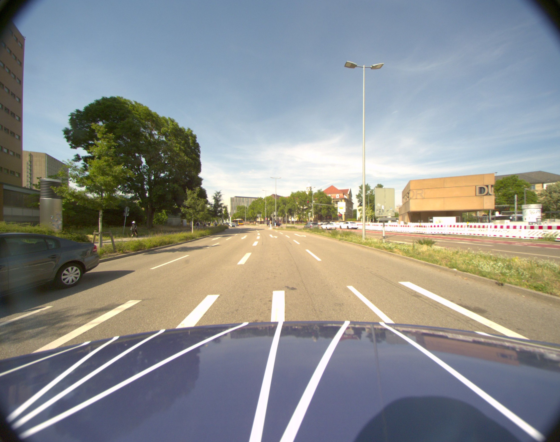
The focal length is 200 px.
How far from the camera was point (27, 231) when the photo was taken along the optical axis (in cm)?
1123

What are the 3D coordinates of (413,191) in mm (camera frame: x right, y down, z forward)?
(19771, -4789, 29442)

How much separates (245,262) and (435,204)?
3131 cm

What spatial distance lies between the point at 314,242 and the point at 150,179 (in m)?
24.1

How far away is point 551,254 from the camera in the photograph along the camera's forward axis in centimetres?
908

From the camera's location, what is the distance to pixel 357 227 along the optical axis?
35465 mm

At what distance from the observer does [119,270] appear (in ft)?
24.2

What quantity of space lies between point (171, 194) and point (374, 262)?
27.5 meters

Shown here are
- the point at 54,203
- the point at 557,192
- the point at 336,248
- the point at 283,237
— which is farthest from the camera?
the point at 557,192

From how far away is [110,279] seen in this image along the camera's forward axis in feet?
20.3

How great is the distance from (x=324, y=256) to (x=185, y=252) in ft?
27.1

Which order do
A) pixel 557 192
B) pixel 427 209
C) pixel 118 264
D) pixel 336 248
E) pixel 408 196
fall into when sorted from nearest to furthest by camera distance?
pixel 118 264 → pixel 336 248 → pixel 427 209 → pixel 408 196 → pixel 557 192

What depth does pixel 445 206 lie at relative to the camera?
27.7m

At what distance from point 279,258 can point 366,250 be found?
464 centimetres

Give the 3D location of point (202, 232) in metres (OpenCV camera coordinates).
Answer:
(-9.16, 1.14, 23.05)

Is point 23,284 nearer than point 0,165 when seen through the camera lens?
Yes

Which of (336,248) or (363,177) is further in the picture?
(363,177)

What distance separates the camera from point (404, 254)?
7687 mm

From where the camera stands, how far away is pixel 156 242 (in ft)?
43.1

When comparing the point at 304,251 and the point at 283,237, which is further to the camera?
the point at 283,237

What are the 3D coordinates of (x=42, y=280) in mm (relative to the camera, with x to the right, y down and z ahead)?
(-5303, 1285, 4378)

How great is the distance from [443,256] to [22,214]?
34564mm

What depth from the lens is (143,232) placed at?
2475 centimetres
